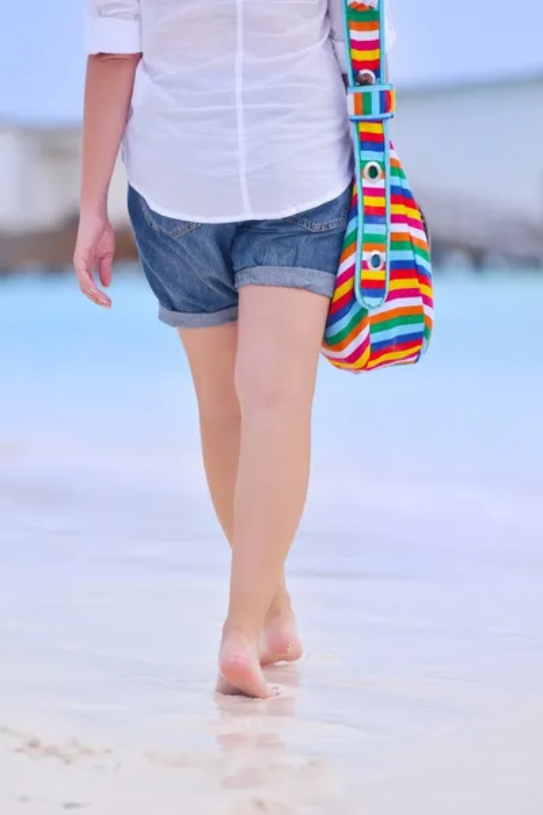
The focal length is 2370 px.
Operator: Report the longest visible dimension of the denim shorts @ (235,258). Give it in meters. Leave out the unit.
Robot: 0.360
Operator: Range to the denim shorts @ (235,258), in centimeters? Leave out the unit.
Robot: 431.2
